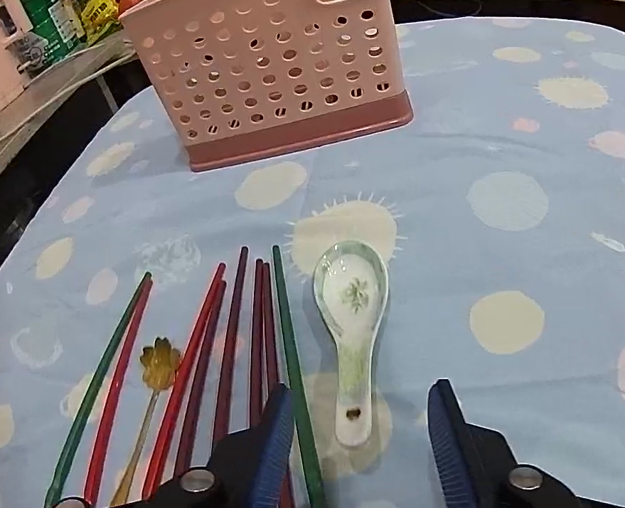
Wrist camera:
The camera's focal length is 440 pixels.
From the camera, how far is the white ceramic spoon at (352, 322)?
20.6cm
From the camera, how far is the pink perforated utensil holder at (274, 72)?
28.8cm
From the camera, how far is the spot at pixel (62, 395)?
23.2cm
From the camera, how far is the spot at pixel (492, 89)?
32.5cm
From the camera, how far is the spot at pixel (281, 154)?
32.8cm
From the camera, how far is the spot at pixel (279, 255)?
25.6cm
